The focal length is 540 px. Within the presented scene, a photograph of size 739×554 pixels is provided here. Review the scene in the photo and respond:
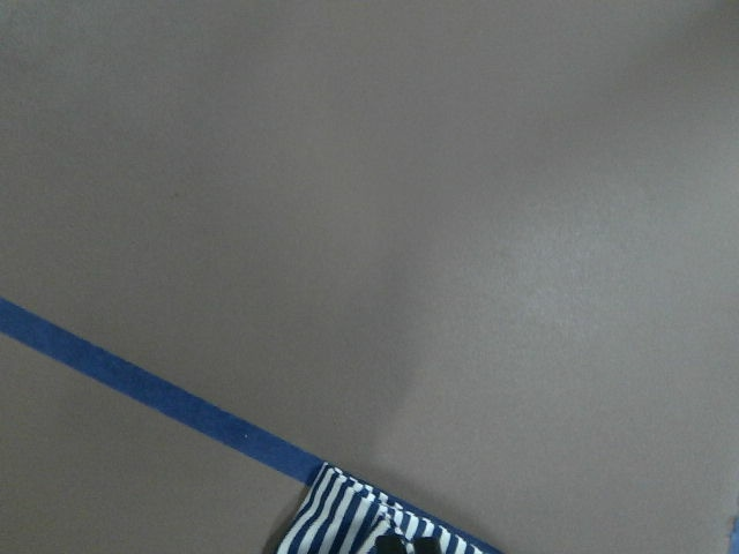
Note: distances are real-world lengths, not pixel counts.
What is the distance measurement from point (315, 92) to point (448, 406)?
0.14m

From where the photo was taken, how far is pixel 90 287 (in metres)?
0.19

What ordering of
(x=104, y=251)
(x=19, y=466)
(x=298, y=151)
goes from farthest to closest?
(x=298, y=151), (x=104, y=251), (x=19, y=466)

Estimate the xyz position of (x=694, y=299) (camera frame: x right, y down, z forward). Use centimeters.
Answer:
(14.7, 0.9, 24.4)

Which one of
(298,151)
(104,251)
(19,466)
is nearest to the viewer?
(19,466)

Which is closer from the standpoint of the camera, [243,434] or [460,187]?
[243,434]

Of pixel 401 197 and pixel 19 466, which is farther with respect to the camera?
pixel 401 197

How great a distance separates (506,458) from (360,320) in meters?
0.08

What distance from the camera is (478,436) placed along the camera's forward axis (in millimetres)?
207

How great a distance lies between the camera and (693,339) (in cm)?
23.8

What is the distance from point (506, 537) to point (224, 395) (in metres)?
0.12

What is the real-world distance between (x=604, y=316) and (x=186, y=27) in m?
0.21

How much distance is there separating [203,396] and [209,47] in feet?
0.47

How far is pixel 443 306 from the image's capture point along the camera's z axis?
0.22 meters

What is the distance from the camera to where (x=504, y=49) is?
0.26 meters

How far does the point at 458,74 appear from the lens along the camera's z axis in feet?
0.81

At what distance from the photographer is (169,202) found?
205 mm

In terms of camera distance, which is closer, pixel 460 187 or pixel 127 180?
pixel 127 180

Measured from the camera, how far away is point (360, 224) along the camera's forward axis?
0.22 metres

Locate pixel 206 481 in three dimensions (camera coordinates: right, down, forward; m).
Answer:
(-0.056, 0.069, 0.185)

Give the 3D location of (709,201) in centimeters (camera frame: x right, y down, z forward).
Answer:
(16.5, -3.8, 26.0)

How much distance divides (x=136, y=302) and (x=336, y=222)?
81mm

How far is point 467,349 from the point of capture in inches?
8.46
